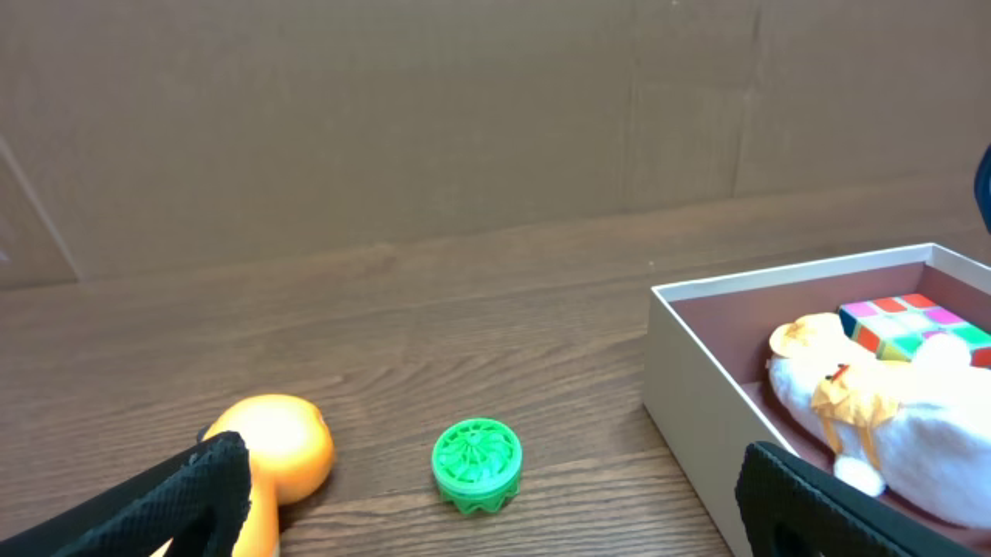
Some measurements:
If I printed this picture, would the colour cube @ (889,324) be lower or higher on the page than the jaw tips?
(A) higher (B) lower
A
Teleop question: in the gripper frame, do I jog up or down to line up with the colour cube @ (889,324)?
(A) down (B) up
A
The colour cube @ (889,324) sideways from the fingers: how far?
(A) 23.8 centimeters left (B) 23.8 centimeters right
B
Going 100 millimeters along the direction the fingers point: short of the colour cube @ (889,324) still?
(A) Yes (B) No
A
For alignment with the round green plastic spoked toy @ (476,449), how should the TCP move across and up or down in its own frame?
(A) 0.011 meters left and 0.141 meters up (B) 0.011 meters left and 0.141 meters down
B
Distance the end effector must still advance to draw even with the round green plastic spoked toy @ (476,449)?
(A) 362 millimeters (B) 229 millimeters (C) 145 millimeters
C
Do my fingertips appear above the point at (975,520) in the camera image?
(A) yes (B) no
A
